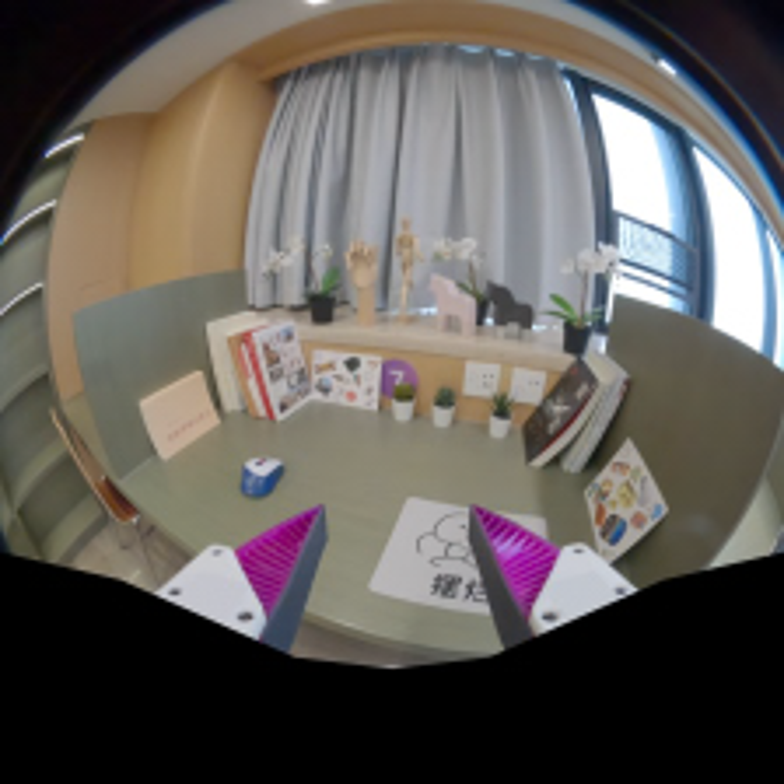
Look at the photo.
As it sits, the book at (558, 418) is 7.9 inches tall.
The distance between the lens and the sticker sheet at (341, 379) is 33.7 inches.
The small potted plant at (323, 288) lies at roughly 34.4 inches from the camera.
